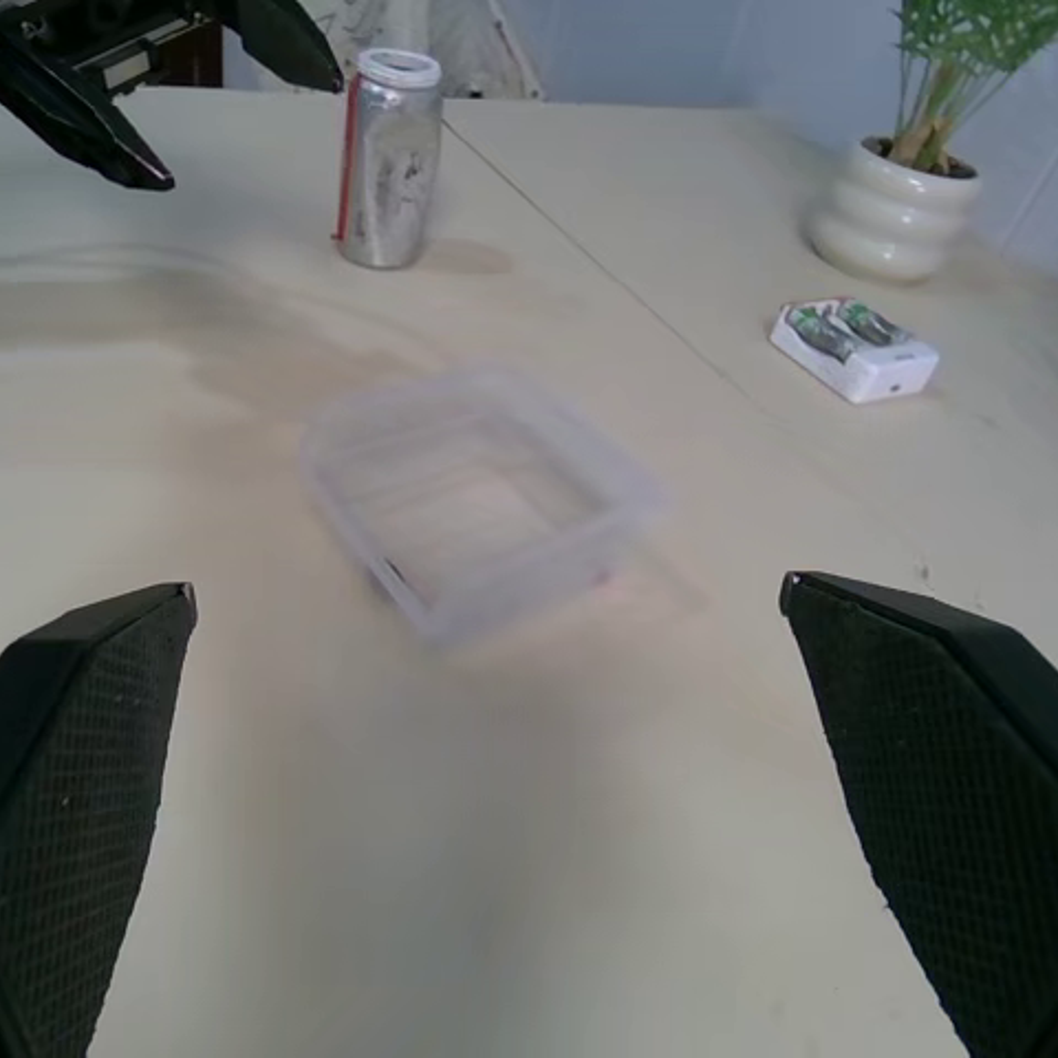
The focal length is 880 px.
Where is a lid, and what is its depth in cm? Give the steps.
Pixel: (393, 67)
Endpoints: (357, 62), (440, 76)
Size in pixels = sqrt((440 - 357)^2 + (76 - 62)^2) = 84 px
Actual size ≈ 4.3 cm
Depth = focal length * actual size / size in pixels = 880 * 4.3 / 84 = 45.0 cm
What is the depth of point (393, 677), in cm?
29.7
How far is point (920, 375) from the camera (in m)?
0.491
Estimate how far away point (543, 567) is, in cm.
34.3
